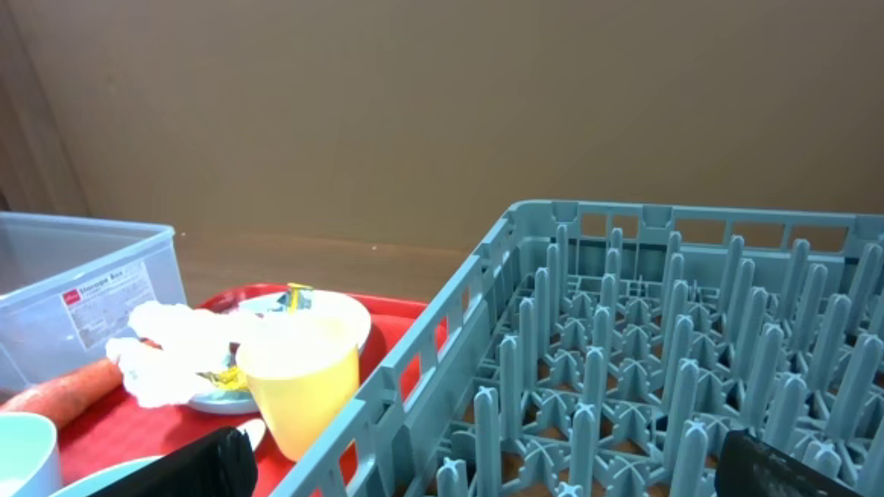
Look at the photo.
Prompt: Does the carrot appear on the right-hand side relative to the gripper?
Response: No.

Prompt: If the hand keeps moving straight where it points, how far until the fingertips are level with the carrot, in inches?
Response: Roughly 8.6 inches.

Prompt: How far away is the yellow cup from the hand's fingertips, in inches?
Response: Distance is 10.8 inches.

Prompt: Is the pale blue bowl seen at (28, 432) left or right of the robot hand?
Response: It's left for the pale blue bowl seen at (28, 432).

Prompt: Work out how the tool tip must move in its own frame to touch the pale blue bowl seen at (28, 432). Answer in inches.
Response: Using the gripper's own axes, the move from the fingertips to the pale blue bowl seen at (28, 432) is 11.6 inches to the left, 6.1 inches down and 6.7 inches forward.

